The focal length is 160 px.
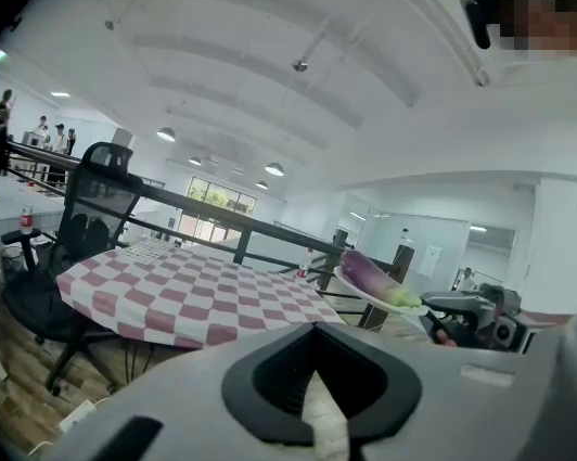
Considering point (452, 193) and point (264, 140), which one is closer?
point (452, 193)

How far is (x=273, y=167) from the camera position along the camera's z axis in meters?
4.529

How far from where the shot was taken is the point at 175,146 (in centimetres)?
585.0

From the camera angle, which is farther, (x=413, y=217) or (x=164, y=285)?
(x=413, y=217)

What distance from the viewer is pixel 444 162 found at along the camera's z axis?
4.643 feet

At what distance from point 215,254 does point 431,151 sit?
2712 mm

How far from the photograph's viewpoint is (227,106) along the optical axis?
3978 mm

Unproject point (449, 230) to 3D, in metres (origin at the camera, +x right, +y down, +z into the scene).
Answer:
(3.545, -0.088, 2.659)

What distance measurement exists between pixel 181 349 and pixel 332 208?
4185 mm

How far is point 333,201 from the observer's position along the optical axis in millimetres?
4194

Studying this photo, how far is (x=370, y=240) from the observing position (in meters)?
4.760

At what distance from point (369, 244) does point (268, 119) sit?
476.0cm

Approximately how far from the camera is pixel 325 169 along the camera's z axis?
4.391 m

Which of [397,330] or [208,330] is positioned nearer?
[208,330]

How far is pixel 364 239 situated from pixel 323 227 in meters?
1.601

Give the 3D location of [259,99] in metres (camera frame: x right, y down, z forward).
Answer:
(-0.780, -3.258, 3.567)

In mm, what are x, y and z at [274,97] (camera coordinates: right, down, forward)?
(-395, -3180, 3410)

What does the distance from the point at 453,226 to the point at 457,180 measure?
2.037m

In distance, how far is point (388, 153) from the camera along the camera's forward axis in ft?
7.749

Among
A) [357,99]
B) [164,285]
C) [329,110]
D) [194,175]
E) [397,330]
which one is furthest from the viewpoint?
[194,175]

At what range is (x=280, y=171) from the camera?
15.239ft

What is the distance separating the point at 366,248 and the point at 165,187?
8.008 meters

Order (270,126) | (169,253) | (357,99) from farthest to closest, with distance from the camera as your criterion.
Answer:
(270,126)
(357,99)
(169,253)
